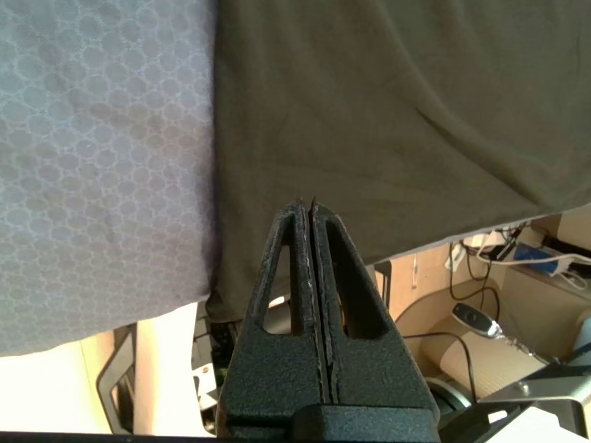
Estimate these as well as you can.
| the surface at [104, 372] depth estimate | 572 millimetres. |
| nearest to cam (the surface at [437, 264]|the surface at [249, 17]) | The surface at [249, 17]. |
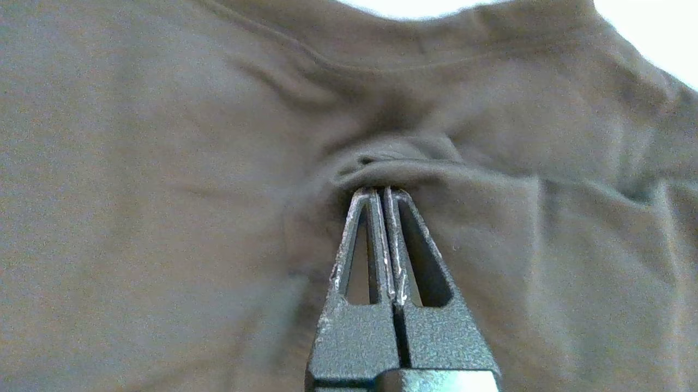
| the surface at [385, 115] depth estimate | 140 millimetres. |
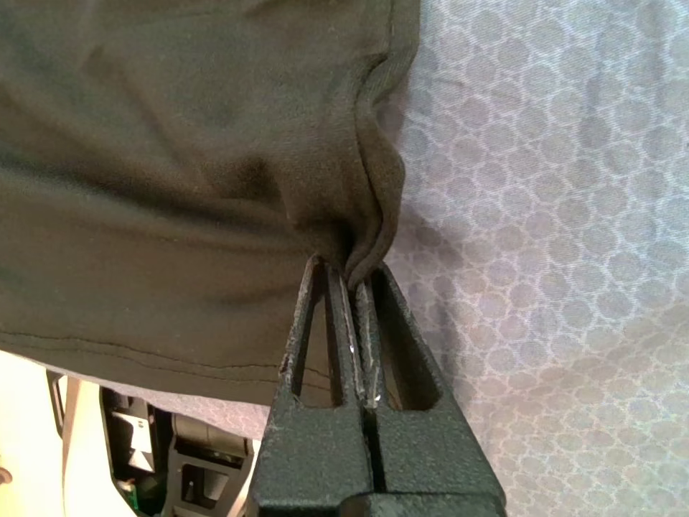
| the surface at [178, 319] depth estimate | 156 millimetres. |
